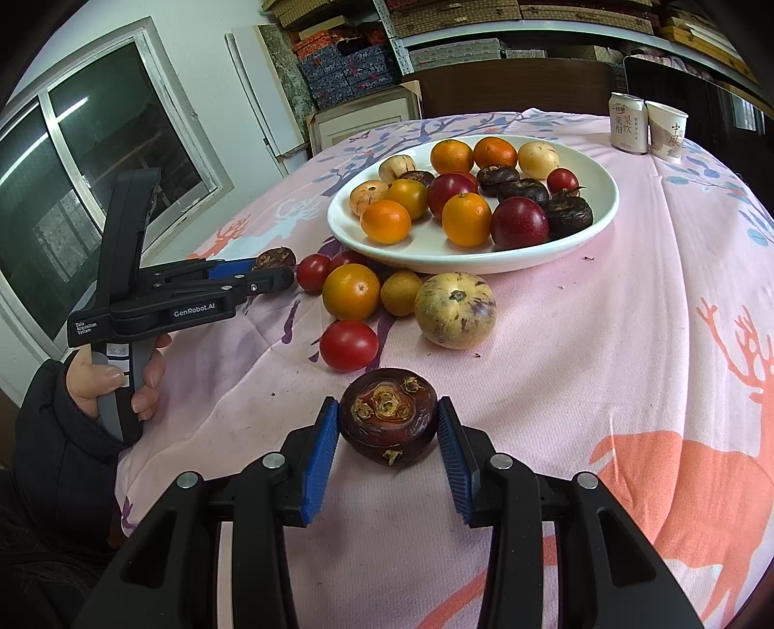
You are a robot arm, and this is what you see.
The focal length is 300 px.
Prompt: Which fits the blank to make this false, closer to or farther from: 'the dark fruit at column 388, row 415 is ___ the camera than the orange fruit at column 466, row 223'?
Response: farther from

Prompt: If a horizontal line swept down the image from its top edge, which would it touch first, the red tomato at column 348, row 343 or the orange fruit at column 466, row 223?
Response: the orange fruit

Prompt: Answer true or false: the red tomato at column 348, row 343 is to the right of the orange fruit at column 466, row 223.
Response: false

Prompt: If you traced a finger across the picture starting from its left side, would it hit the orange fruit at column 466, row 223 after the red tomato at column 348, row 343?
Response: yes

